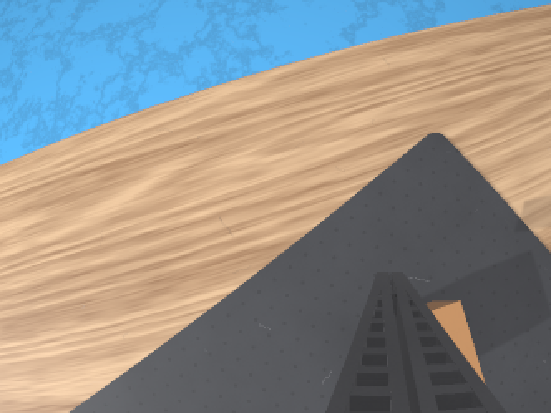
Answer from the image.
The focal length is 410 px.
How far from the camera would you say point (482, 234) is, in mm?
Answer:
It's 237 mm away.
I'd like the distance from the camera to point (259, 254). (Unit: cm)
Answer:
Approximately 25.3 cm.
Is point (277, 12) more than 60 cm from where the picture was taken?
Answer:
Yes
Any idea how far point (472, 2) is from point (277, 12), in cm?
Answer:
It's about 63.4 cm.
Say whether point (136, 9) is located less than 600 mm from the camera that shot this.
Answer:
No
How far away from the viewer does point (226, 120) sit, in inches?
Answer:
The camera is 10.9 in from point (226, 120).
